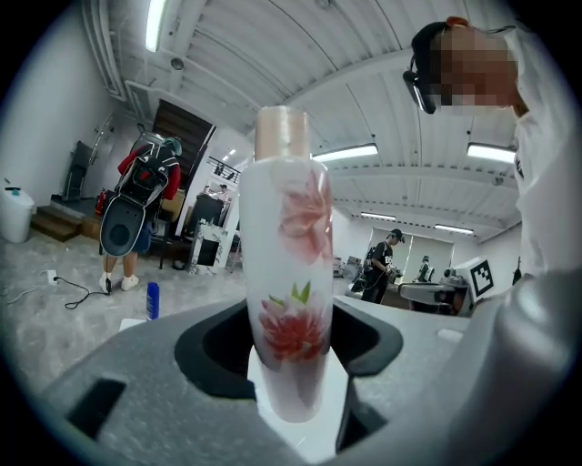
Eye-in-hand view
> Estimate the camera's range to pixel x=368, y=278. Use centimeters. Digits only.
196.3
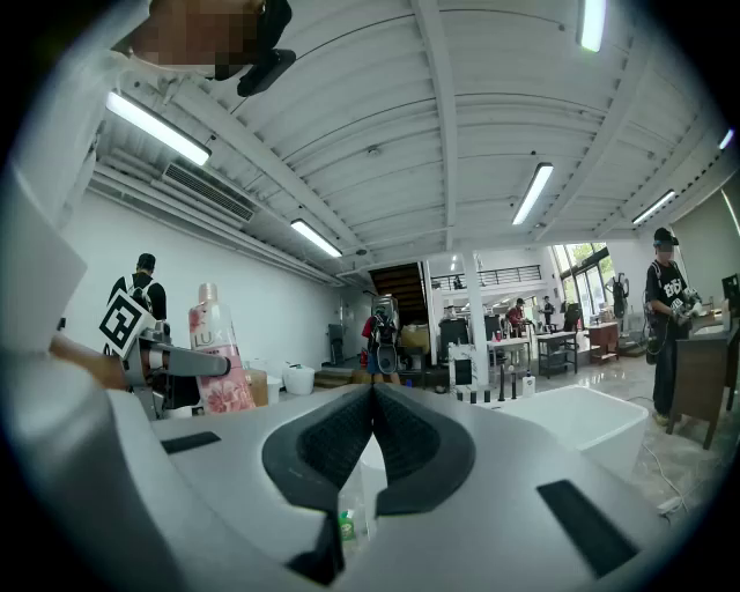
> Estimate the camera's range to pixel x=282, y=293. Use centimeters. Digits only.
338.0
